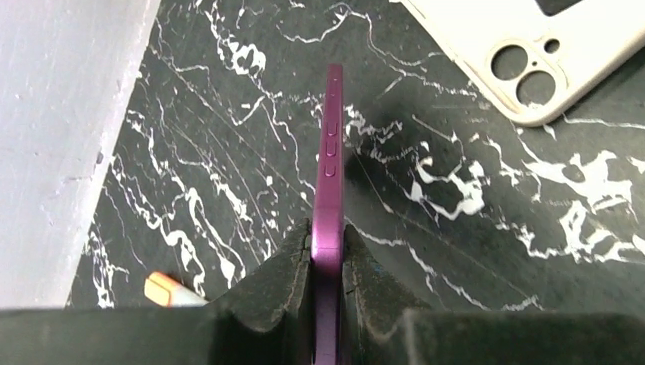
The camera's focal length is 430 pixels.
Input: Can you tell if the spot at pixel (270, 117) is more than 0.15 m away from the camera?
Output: Yes.
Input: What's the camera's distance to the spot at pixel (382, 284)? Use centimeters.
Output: 9.0 cm.
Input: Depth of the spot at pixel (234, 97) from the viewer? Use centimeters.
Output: 33.7 cm.
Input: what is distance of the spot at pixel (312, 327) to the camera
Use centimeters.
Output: 11.0 cm.
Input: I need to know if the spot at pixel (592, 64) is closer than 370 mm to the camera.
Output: Yes.
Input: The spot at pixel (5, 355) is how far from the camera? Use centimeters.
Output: 3.3 cm.
